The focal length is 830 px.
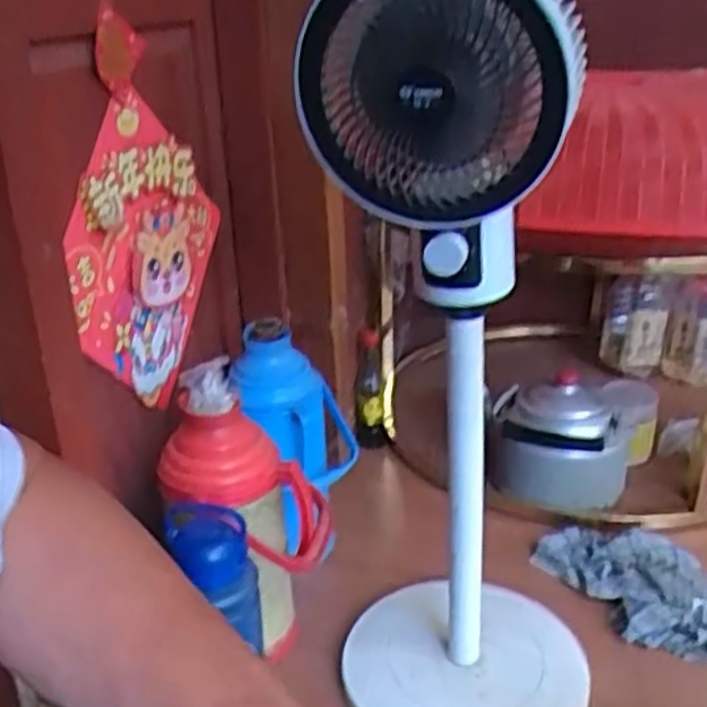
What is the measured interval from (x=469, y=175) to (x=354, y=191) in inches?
3.93

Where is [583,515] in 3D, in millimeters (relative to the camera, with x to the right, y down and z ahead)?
(369, 260, 1342)

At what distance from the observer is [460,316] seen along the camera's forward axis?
2.679 feet

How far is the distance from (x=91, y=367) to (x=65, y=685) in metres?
0.578

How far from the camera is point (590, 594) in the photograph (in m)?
1.168

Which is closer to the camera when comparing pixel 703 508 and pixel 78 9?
pixel 78 9

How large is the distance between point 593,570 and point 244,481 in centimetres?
56.0

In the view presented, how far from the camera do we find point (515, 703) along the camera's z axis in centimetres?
98.4

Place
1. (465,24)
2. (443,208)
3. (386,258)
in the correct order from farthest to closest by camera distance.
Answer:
(386,258), (443,208), (465,24)

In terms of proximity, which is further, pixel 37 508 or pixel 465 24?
pixel 465 24

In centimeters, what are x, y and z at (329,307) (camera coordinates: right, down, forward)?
(-3.9, -7.4, 134.1)

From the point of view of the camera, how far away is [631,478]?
146.4cm

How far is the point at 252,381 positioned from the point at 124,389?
183mm

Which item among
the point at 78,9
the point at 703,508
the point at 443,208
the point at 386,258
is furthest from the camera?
the point at 386,258

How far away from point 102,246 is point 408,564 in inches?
28.65

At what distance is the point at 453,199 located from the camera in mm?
701

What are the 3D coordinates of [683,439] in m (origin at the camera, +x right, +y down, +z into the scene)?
(0.574, 0.149, 1.466)

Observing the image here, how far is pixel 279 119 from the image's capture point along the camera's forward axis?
1108 mm

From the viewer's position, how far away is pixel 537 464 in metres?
1.352

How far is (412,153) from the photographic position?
716 millimetres

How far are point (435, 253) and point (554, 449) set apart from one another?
2.129ft

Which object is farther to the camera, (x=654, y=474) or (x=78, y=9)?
(x=654, y=474)

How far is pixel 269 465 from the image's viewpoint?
982 millimetres
